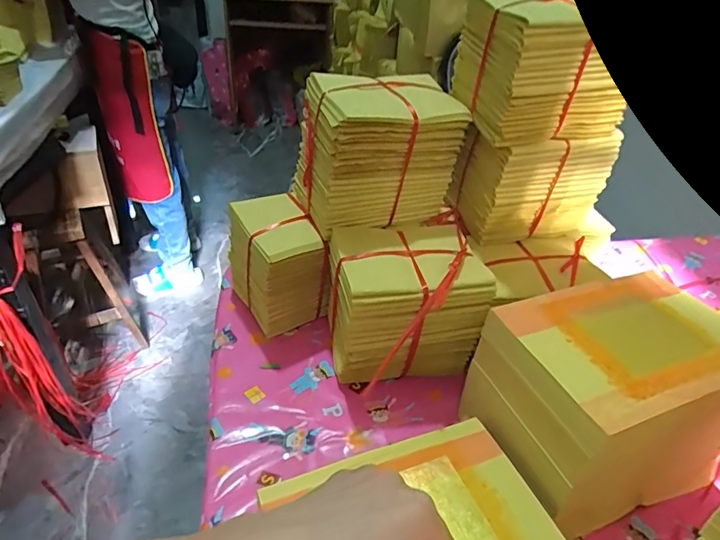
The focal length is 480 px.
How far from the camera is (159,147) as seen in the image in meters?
1.463

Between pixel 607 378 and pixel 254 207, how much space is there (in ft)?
1.417

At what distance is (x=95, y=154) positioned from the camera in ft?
4.261

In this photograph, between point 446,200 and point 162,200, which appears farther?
point 162,200

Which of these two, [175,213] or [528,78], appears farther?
[175,213]

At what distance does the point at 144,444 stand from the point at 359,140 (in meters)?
1.179

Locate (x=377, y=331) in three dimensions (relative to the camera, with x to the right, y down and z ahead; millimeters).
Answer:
(19, 67, 519)

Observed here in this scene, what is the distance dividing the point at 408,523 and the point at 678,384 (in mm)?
320

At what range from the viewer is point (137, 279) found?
1.699 m

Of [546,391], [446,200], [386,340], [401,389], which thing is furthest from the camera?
[446,200]

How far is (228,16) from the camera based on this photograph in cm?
238.2

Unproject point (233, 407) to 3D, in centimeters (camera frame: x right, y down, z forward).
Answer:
(-14.6, 15.9, 55.0)

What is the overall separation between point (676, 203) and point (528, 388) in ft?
3.196

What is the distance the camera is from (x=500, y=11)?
47.4cm

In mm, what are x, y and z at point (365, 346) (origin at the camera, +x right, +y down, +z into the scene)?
(6, 86, 531)

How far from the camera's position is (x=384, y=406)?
1.839 ft

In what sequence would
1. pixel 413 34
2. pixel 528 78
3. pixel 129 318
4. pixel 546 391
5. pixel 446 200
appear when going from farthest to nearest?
pixel 129 318 > pixel 413 34 > pixel 446 200 > pixel 528 78 > pixel 546 391

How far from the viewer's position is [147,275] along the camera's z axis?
1695 millimetres

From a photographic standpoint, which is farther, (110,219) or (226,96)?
(226,96)

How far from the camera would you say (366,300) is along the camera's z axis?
1.594 ft

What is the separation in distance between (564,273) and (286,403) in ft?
1.207

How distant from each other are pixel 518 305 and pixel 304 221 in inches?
10.80

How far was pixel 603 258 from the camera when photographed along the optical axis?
838 mm
